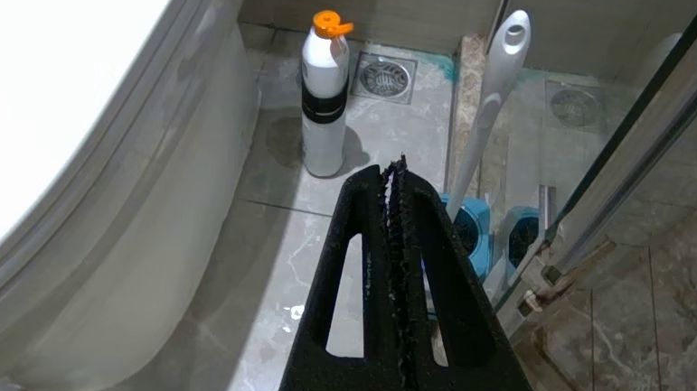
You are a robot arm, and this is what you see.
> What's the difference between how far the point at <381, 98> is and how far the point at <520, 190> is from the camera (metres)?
0.402 meters.
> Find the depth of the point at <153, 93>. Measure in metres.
0.412 meters.
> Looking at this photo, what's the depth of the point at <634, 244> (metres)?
0.402 meters.
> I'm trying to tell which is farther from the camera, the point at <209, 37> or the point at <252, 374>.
The point at <252, 374>.
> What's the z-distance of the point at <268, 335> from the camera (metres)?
0.772 meters.
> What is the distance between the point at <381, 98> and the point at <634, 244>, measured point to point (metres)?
0.641 meters.
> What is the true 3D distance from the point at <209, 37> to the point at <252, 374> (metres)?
0.446 meters.
